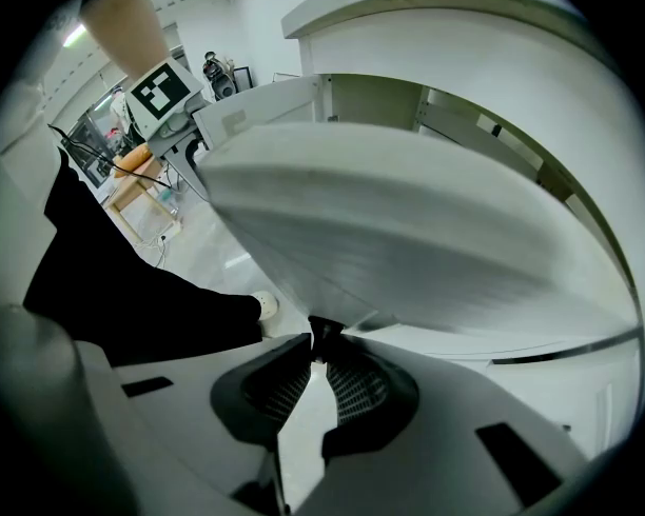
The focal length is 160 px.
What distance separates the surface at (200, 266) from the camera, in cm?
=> around 78.7 cm
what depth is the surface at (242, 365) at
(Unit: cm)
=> around 6.1 cm
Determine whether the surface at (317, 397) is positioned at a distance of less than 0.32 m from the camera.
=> no
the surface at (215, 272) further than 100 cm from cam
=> no
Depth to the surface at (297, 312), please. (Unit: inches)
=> around 25.7 in
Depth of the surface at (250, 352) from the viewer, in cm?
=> around 7.6 cm
